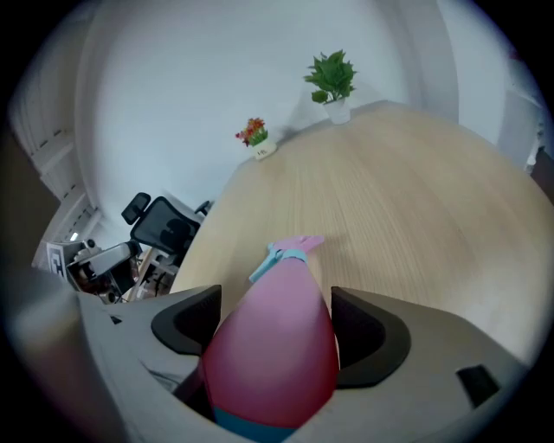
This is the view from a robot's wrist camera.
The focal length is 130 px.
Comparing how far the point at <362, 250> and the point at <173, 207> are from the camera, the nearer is the point at <362, 250>.
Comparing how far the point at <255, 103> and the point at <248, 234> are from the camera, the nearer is the point at <248, 234>.
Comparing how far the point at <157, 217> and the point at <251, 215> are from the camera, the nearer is the point at <251, 215>.
